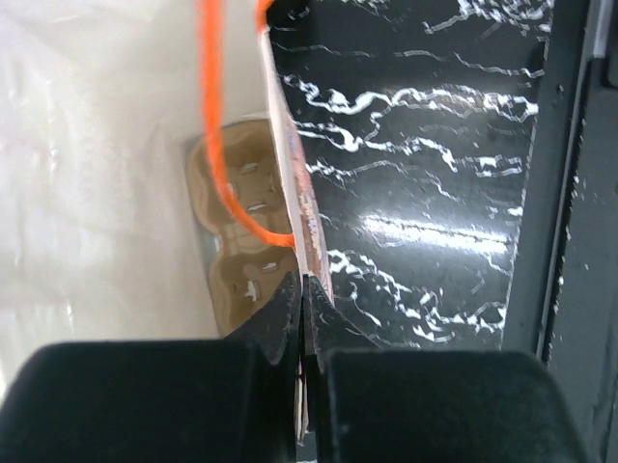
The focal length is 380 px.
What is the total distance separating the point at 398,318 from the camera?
1.241 feet

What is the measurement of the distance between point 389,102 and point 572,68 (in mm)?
185

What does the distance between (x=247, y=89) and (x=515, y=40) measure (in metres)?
0.28

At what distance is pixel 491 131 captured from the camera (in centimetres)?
37.8

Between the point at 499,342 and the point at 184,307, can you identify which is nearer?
the point at 184,307

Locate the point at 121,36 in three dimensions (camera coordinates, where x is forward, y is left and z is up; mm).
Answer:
(238, 121, 128)

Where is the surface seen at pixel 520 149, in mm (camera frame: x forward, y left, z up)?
(374, -211, 86)

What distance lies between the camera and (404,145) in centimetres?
38.8

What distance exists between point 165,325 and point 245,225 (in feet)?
0.40

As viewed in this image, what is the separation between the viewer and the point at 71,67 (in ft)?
0.77

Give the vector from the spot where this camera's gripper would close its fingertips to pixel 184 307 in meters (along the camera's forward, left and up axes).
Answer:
(0.162, 0.102, -0.041)

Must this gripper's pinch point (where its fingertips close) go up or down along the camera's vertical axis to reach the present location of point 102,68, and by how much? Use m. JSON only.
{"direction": "up", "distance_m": 0.131}

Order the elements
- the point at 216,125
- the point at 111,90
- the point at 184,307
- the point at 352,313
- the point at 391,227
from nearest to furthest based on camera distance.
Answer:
the point at 352,313, the point at 111,90, the point at 184,307, the point at 216,125, the point at 391,227

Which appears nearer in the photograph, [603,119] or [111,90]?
[111,90]

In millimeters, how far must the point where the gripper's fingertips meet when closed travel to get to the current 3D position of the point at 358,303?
246

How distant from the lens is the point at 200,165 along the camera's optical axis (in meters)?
0.36

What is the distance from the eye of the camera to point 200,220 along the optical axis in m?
0.36

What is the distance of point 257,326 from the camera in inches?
3.57

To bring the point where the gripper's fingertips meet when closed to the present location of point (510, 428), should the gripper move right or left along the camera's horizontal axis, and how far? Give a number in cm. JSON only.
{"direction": "right", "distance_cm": 1.8}

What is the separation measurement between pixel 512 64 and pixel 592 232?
186 millimetres

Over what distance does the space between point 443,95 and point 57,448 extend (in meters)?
0.42

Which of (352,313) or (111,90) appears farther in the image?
(111,90)

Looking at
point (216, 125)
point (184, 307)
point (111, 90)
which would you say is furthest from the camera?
point (216, 125)

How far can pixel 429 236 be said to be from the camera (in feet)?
1.24

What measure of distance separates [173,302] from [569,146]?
401 millimetres

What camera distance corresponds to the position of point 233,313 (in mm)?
359

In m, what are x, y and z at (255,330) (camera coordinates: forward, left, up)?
(0.088, 0.013, -0.022)
